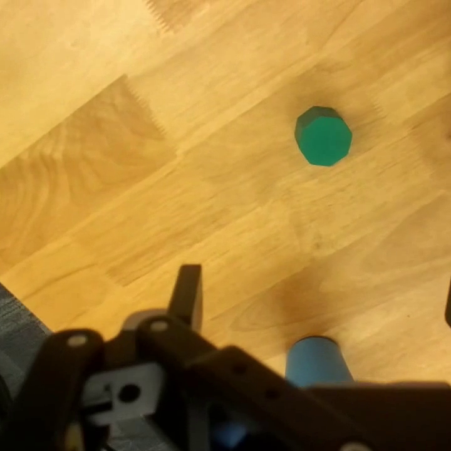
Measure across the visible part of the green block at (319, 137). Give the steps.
True span ≈ 3.7 cm
Endpoints: (301, 151), (343, 121)
Span in the image = √((343 − 301)² + (151 − 121)²) = 52 px
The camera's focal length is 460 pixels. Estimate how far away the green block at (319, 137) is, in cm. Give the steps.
Distance from the camera = focal length × true span / span in the image = 460 × 3.7 / 52 = 32.7 cm
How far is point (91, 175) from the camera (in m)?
0.403
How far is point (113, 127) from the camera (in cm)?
38.3
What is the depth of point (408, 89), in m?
0.362
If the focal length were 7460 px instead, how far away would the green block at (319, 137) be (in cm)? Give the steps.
Distance from the camera = focal length × true span / span in the image = 7460 × 3.7 / 52 = 530.8 cm
